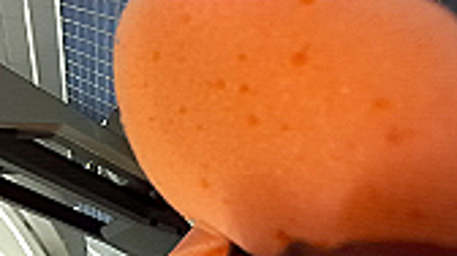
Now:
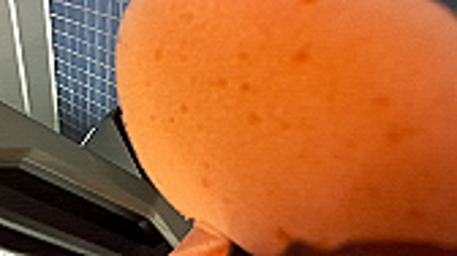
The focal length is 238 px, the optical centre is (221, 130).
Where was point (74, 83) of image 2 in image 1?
[84, 83]
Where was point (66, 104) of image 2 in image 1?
[77, 104]
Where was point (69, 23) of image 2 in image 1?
[79, 26]
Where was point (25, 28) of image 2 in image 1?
[38, 32]
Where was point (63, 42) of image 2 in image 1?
[74, 44]
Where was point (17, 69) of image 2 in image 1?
[31, 71]
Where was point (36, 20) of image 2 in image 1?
[48, 24]
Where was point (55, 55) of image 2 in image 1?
[66, 57]
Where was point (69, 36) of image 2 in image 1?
[79, 39]
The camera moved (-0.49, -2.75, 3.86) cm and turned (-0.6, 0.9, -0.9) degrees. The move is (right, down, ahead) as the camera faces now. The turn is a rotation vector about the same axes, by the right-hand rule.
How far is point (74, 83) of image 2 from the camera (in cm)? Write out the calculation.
In image 1: (84, 83)
Lens distortion: small
Corrected for the turn = (84, 83) rotated by (0.6, -0.9, 0.9) degrees = (79, 78)
Parallax in x = 79 - 74 = 5 px, too small to triangulate
Depth ≈ 87.5 cm
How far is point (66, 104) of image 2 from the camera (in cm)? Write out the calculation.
In image 1: (77, 104)
Lens distortion: small
Corrected for the turn = (77, 104) rotated by (0.6, -0.9, 0.9) degrees = (72, 99)
Parallax in x = 72 - 66 = 6 px, too small to triangulate
Depth ≈ 94.5 cm
